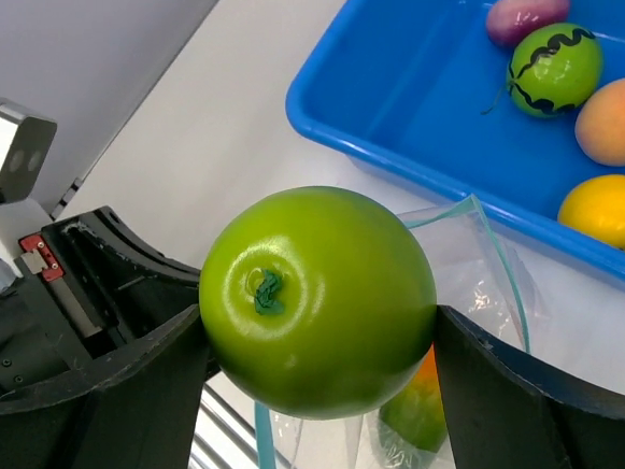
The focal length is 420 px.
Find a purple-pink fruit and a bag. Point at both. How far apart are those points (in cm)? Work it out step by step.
Purple-pink fruit: pixel (516, 15), depth ~ 41.4 cm
Bag: pixel (351, 463), depth ~ 40.5 cm
Difference across the image ~ 46.9 cm
Depth difference = 41.4 - 40.5 = 0.9 cm
Distance = sqrt(difference across the image**2 + depth difference**2) = sqrt(46.9**2 + 0.9**2) = 46.9 cm
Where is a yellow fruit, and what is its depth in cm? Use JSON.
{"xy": [614, 209], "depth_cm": 32.5}
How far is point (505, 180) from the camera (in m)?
0.433
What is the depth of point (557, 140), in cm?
42.8
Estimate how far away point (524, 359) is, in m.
0.096
